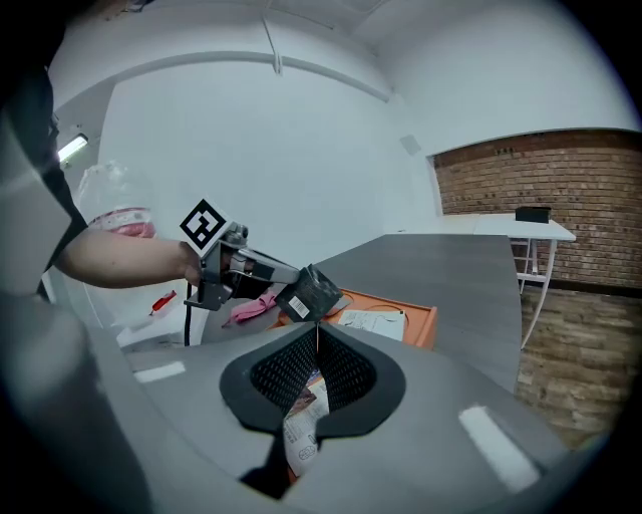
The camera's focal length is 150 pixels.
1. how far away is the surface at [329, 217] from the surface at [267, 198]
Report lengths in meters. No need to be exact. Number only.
0.35
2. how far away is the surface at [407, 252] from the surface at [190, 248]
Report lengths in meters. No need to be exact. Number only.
0.74
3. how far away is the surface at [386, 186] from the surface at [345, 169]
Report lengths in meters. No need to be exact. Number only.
0.42
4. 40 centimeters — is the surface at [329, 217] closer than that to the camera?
No
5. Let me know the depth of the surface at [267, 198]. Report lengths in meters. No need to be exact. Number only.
0.66
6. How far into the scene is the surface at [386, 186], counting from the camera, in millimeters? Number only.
1084
